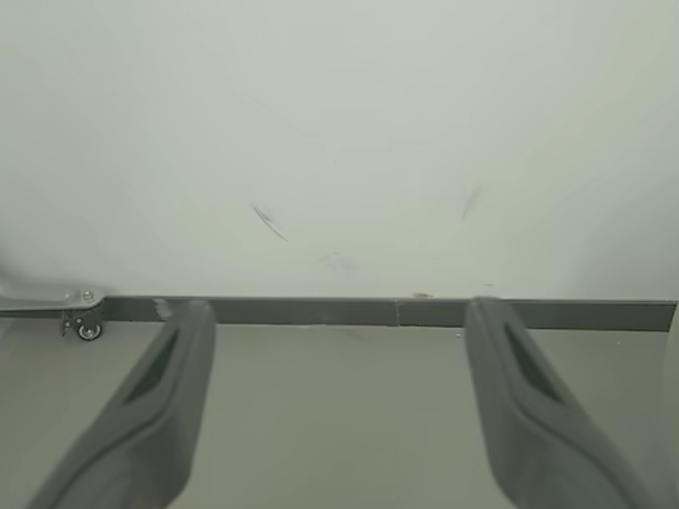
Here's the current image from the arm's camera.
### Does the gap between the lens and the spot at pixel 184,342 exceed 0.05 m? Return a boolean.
True

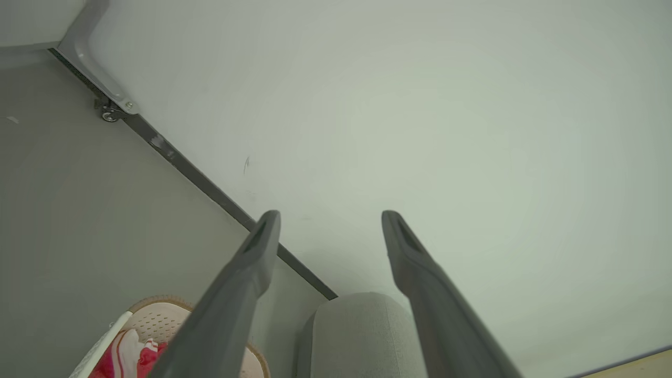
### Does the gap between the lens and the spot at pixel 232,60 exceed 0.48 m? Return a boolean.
True

